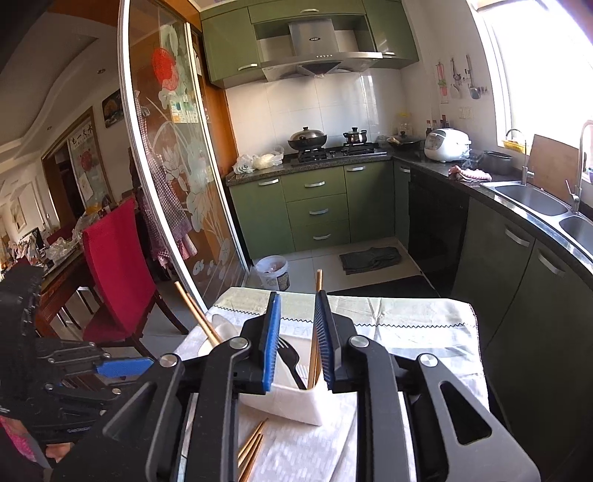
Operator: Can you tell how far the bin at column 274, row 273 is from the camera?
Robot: About 1.58 metres.
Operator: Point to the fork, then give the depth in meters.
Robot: column 288, row 356, 0.25 metres
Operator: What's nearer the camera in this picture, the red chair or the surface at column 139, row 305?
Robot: The red chair.
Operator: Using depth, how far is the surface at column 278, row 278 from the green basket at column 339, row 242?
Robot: I'd need a view that shows the green basket, and this one doesn't.
